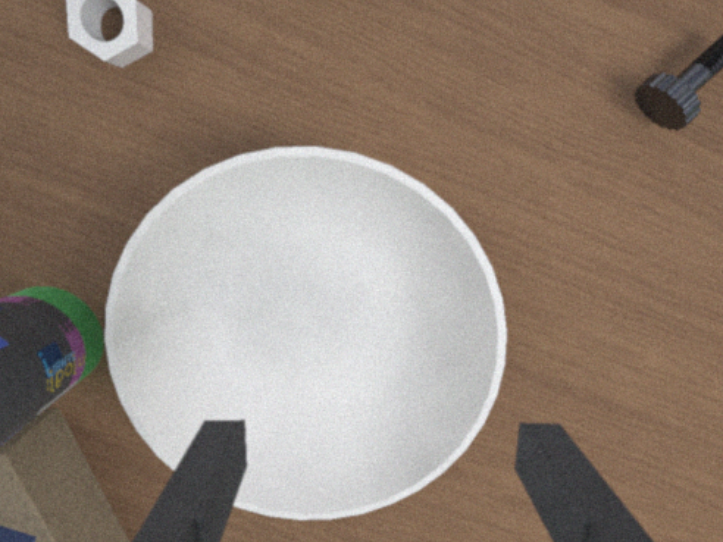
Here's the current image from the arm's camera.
Q: What's the distance to the bowl at (309,328) from the camera position? Use inches.
A: It's about 8.2 inches away.
Q: Please tell me the depth of the nut at (88,21) as seen from the camera. Use inches.
A: Estimated at 6.8 inches.
Q: Compared with the box at (49,489), is the bolt at (678,94) farther from the camera?
A: no
Q: Can you measure the bowl at (309,328) to the bolt at (678,94)? Use inches.
A: Around 6.9 inches.
Q: How much distance lies between the nut at (88,21) and pixel (629,238), point to point? Use inches.
A: About 9.6 inches.
